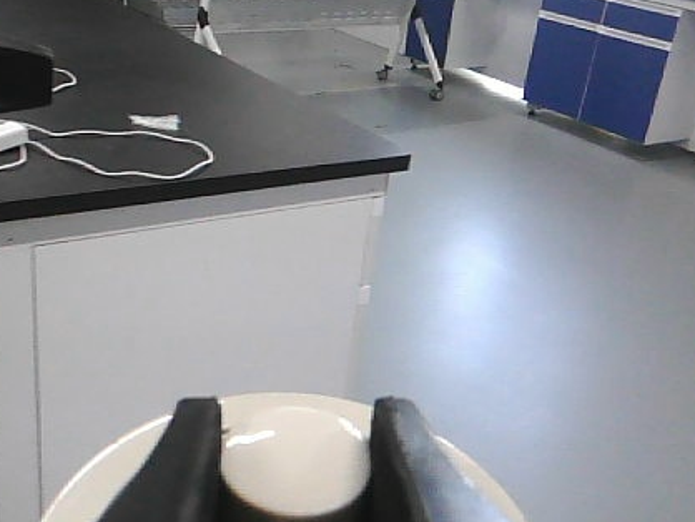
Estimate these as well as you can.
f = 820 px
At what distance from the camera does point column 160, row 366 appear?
1.13 m
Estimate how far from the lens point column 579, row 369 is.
2.21 m
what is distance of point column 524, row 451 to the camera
1.88 m
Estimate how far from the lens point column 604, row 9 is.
3.90 m
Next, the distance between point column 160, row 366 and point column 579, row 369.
1.40 m
